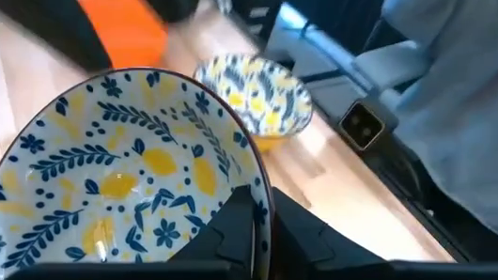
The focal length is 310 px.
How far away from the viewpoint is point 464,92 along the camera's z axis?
0.649 meters

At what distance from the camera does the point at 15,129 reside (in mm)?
262

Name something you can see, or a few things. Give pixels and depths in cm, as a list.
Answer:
- bowl [153,179]: 14.2 cm

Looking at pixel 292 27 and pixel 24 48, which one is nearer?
pixel 24 48

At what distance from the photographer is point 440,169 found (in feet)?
2.313

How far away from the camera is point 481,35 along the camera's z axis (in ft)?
1.910

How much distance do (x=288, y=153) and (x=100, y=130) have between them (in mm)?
226

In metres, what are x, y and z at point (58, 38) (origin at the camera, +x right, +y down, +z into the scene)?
(-0.045, -0.024, 0.069)

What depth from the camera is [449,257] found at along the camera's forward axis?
295mm

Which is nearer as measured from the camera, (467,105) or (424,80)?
(467,105)

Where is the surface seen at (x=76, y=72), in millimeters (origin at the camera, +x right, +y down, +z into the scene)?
(-193, -75, 330)

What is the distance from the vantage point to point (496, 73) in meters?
0.592

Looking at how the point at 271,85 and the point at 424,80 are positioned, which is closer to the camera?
the point at 271,85

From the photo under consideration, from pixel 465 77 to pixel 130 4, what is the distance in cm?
64.2

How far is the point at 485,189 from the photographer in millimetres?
630

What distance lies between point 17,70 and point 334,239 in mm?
371

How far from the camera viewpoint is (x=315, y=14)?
99.07 inches

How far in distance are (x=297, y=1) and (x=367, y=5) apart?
2.091ft
